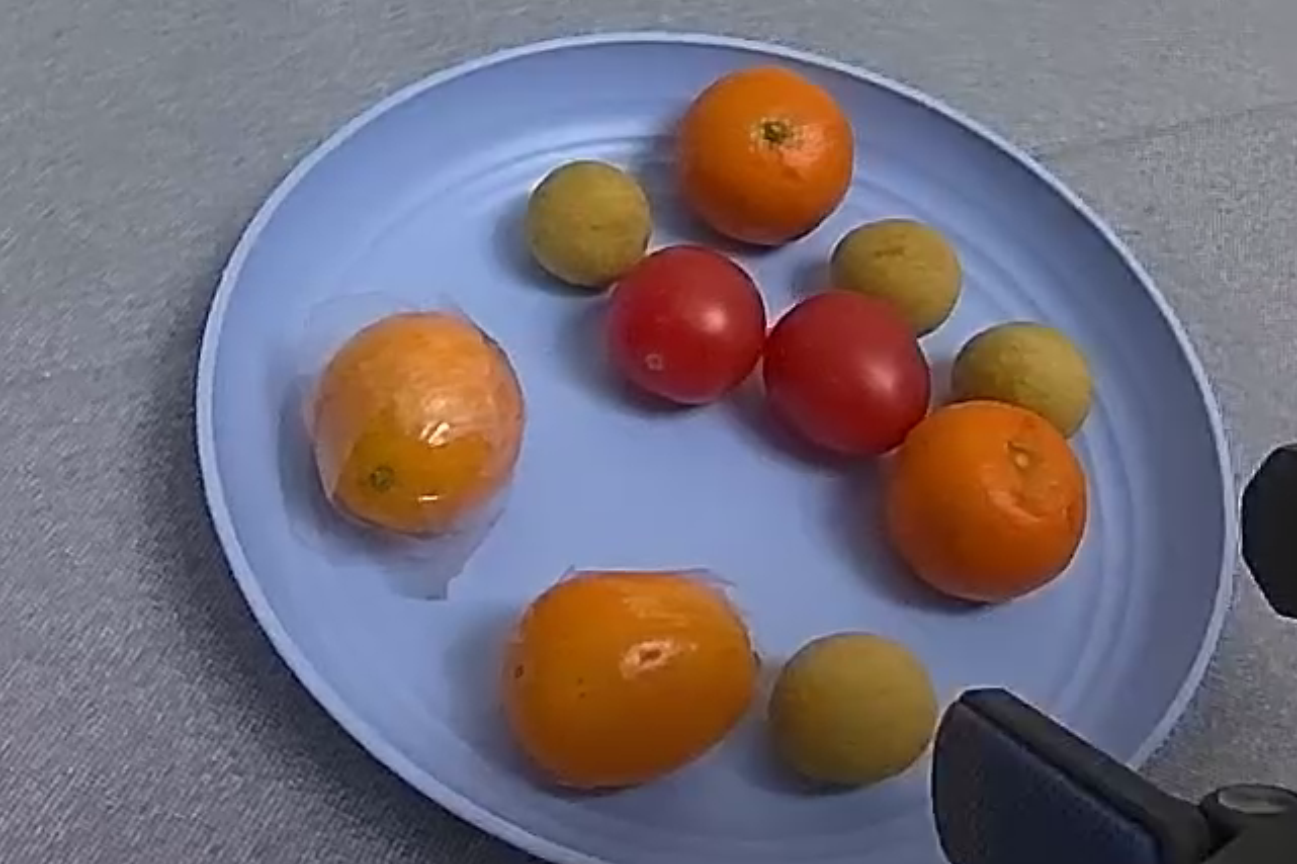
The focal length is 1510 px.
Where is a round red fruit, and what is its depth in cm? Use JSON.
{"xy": [680, 312], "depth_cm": 29.1}
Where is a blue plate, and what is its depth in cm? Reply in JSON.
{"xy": [399, 213], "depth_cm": 31.9}
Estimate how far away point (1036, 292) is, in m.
0.32
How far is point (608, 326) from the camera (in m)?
0.30
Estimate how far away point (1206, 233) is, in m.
0.35
